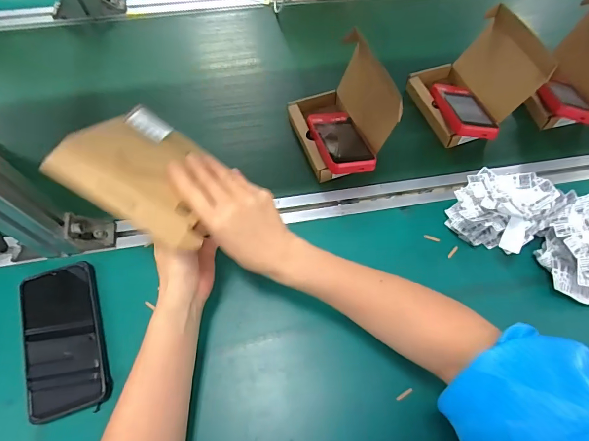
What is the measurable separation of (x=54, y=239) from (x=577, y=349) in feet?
1.715

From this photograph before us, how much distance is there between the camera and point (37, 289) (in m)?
0.450

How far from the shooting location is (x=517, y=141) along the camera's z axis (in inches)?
22.69

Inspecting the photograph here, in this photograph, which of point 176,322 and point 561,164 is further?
point 561,164

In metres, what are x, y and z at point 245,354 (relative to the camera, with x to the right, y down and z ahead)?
(-0.055, 0.154, 0.425)

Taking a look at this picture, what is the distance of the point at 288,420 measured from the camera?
40.0cm

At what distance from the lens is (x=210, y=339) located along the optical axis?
42.2 cm

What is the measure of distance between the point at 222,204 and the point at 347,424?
0.270 m

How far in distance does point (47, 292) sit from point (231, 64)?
44.3 cm

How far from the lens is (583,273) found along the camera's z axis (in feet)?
1.335

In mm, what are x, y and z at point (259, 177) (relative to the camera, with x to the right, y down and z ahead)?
(-60, -75, 668)

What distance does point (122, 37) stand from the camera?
2.328 ft

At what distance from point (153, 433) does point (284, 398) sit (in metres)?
0.141

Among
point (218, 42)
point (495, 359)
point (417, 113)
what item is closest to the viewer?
point (495, 359)

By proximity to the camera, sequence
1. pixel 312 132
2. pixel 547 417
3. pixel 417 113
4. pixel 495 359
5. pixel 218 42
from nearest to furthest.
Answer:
pixel 547 417 < pixel 495 359 < pixel 312 132 < pixel 417 113 < pixel 218 42

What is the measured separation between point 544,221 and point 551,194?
48 mm

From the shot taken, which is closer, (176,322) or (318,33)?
(176,322)

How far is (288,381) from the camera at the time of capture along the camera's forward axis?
419 mm

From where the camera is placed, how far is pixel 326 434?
0.391m

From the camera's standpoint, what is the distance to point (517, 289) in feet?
1.501

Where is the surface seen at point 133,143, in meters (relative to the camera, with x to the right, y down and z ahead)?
(-0.159, -0.076, 0.392)

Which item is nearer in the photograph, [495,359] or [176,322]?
[495,359]

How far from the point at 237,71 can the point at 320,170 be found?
0.273 meters
